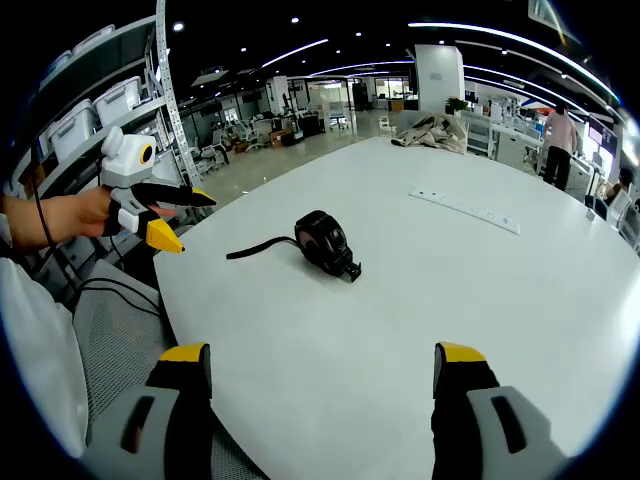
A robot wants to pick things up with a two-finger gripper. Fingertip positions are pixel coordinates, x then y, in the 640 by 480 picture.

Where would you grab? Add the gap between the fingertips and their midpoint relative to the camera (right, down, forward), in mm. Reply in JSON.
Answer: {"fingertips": [[291, 233], [348, 232]], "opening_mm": 90, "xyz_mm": [-8, -22, 325]}

